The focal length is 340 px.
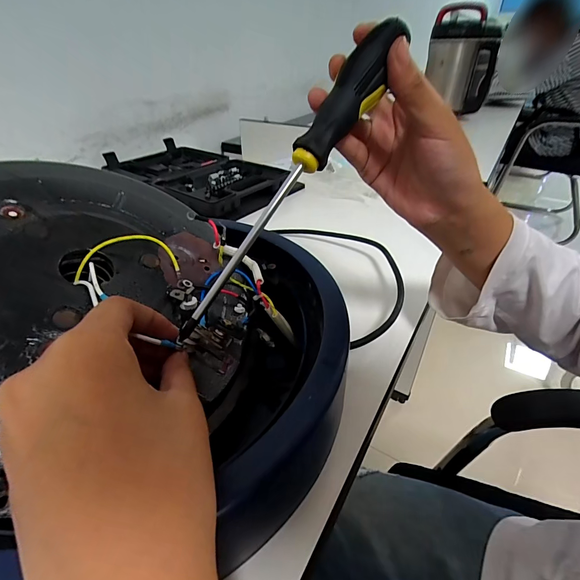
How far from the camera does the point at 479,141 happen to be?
1.24 m

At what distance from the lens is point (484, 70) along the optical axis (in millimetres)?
1076

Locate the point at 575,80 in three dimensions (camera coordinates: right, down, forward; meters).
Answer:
(1.310, -0.963, 1.559)

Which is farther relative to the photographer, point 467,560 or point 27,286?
point 467,560

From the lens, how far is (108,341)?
11.8cm

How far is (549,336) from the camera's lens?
0.30 meters

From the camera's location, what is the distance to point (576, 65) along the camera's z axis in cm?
149.5

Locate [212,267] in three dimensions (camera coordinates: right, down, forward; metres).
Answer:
(-0.063, -0.019, 0.273)

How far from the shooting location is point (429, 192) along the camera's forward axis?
232 mm

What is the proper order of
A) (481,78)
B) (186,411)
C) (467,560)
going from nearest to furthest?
1. (186,411)
2. (467,560)
3. (481,78)

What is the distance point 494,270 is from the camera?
0.27 metres

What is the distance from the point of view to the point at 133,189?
0.29 meters

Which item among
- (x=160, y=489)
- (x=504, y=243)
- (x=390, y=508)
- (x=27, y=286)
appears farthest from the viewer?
(x=390, y=508)

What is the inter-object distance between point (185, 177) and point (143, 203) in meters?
0.37

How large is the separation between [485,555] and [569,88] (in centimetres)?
205.4

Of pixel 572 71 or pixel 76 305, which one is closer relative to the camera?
pixel 76 305

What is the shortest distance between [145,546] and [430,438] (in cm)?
108.5

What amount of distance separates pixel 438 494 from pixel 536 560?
0.10 m

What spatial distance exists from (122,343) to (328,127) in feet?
0.51

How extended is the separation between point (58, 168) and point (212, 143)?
778mm

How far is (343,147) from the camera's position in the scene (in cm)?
22.6

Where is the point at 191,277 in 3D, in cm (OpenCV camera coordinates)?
(-7.5, -1.0, 25.6)

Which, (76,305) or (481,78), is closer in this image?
(76,305)
